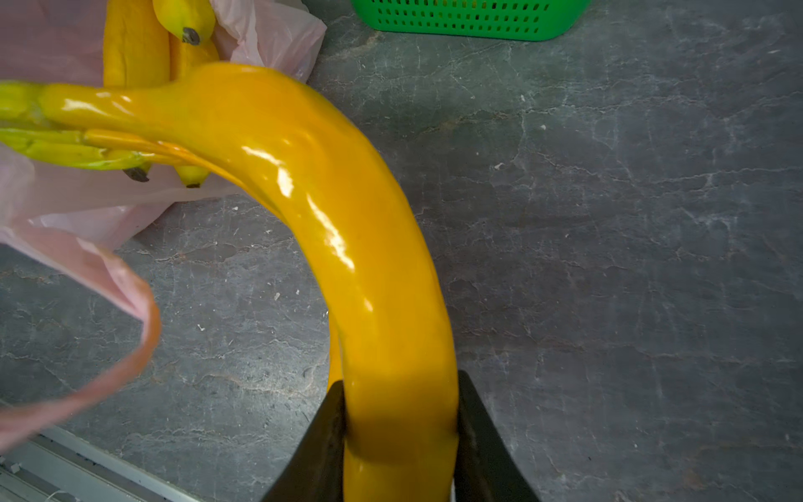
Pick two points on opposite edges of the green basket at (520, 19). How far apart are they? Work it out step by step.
Actual size ≈ 18.1 cm
Edge pixels: (362, 20), (576, 20)
Size in pixels = 576 - 362 = 214 px
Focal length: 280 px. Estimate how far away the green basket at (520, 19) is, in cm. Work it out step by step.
Depth = focal length · actual size / size in pixels = 280 · 18.1 / 214 = 23.7 cm
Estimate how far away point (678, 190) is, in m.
0.213
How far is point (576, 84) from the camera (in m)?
0.238
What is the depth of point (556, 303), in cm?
21.3
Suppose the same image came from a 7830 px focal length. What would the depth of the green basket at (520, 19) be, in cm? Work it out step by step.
Depth = focal length · actual size / size in pixels = 7830 · 18.1 / 214 = 662.3 cm
